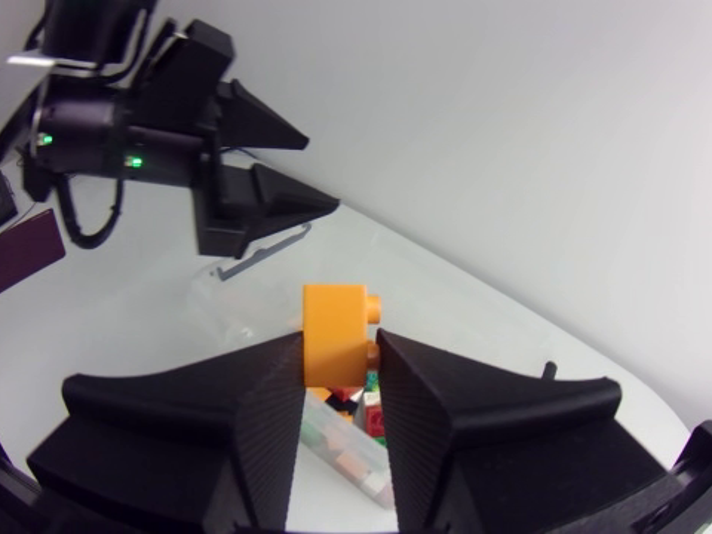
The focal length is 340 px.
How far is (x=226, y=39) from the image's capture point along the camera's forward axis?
0.461ft

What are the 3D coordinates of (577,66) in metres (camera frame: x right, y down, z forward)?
(0.319, -0.279, 0.338)

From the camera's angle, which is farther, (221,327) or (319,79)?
(319,79)

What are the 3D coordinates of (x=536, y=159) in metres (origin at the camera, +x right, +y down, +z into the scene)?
(0.281, -0.163, 0.452)

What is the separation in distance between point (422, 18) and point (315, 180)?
44.8cm

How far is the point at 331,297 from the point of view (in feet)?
0.33

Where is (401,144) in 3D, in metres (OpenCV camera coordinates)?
(0.085, -0.227, 0.596)

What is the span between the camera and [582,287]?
19.13 inches

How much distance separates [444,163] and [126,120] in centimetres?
51.7

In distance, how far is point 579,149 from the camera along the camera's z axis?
0.40 m

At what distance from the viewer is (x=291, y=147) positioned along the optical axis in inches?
10.50

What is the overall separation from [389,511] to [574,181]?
1.656ft

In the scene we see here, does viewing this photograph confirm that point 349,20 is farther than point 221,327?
Yes

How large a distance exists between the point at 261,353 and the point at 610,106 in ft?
1.72

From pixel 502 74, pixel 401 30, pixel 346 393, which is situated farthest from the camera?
pixel 401 30

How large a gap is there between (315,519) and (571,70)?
0.64 m

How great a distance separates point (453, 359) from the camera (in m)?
0.07

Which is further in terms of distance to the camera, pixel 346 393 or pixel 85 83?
pixel 346 393

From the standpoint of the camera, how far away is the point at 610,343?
481 millimetres

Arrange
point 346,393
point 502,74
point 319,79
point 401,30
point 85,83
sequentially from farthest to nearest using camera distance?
point 319,79 → point 401,30 → point 502,74 → point 346,393 → point 85,83

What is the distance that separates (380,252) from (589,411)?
1.912ft

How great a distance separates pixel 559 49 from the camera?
0.34 m

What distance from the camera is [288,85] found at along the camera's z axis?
693mm
